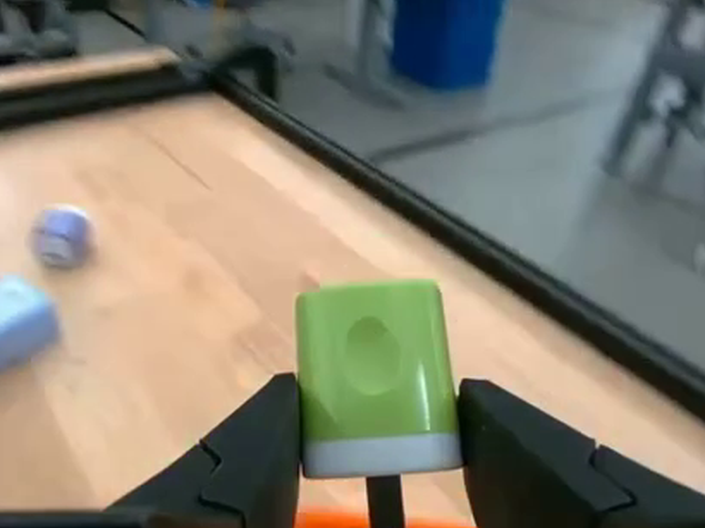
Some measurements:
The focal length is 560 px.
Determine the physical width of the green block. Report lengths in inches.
1 inch
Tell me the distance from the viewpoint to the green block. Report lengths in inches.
4 inches
